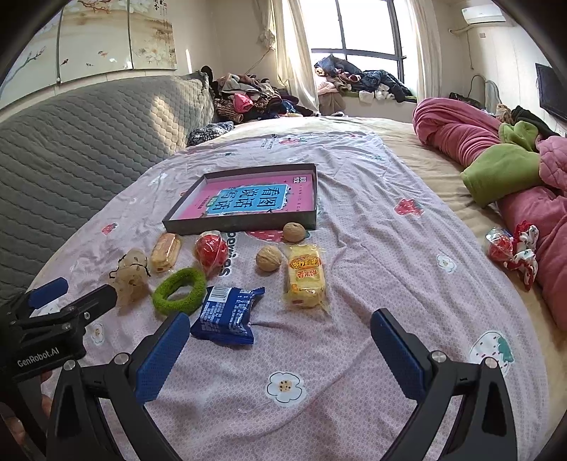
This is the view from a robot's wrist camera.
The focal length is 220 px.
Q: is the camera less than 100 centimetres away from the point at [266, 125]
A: No
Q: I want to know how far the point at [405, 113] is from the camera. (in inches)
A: 83.5 inches
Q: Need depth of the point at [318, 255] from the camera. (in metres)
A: 0.256 metres
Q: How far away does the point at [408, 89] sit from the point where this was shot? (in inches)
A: 81.6 inches
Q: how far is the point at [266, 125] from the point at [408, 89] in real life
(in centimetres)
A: 247.3 centimetres
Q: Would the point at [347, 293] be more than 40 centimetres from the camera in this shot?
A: No
